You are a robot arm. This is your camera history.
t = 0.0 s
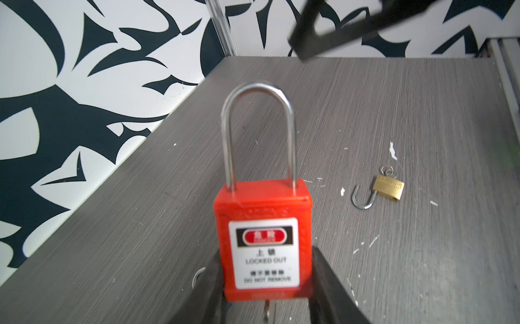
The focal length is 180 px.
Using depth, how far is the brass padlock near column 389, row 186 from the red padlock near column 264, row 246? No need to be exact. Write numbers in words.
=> twenty-six centimetres
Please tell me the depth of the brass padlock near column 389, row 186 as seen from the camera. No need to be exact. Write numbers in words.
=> twenty-six centimetres
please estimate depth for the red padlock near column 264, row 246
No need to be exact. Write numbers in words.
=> seven centimetres
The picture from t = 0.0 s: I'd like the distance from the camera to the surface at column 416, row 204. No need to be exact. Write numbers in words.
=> twenty-five centimetres
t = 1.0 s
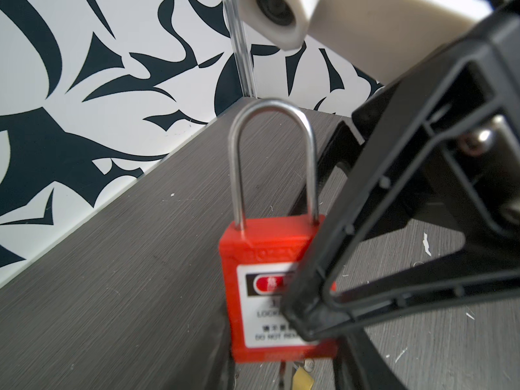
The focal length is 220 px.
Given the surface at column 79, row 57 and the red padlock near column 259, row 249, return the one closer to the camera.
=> the red padlock near column 259, row 249
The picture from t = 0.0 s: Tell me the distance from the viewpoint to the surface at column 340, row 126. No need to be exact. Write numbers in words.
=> thirty-six centimetres
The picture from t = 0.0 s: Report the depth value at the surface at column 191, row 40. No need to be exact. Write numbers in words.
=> fifty-nine centimetres
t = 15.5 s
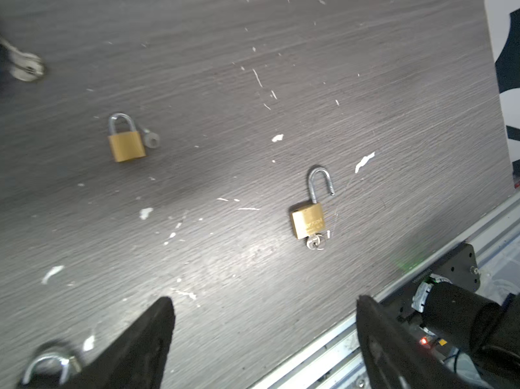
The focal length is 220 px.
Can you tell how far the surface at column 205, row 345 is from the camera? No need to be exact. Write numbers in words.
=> twenty-one centimetres
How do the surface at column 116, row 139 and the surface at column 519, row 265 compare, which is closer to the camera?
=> the surface at column 116, row 139
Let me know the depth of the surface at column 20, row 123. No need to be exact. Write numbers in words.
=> sixteen centimetres
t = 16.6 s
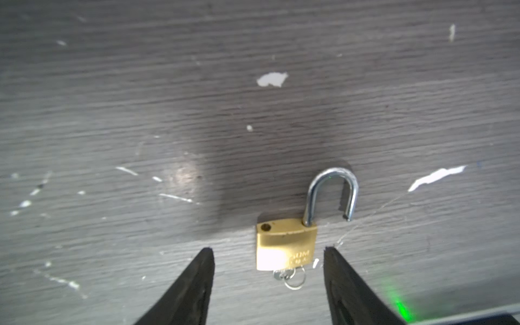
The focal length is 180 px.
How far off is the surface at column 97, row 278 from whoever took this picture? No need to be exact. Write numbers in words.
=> eleven centimetres
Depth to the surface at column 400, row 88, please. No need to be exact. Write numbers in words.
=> nine centimetres
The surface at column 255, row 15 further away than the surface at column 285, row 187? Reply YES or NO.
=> NO
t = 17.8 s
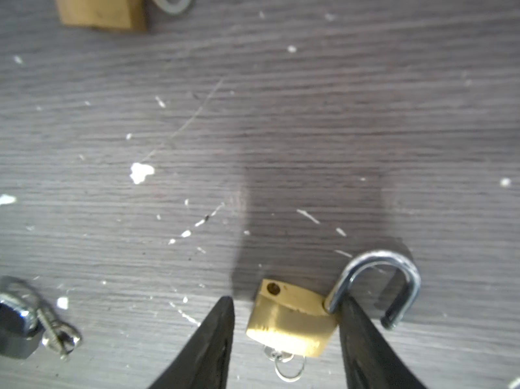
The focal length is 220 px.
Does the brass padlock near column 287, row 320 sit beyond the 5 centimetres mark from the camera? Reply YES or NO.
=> YES
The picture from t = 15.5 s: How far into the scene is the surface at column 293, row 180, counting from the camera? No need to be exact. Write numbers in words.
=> twenty-three centimetres
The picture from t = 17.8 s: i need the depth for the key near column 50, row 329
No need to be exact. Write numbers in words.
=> fourteen centimetres
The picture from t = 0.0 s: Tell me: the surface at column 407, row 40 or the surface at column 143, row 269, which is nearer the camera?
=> the surface at column 143, row 269
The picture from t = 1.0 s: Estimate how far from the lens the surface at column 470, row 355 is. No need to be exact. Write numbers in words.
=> twenty-two centimetres
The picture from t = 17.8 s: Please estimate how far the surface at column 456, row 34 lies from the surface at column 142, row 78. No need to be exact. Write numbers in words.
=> nine centimetres
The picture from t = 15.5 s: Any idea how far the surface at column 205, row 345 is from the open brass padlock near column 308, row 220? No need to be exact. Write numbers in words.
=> fifteen centimetres
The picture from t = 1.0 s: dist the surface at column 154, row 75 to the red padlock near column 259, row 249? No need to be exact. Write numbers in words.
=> fifty-eight centimetres
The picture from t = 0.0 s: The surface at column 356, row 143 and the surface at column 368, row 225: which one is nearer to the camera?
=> the surface at column 368, row 225
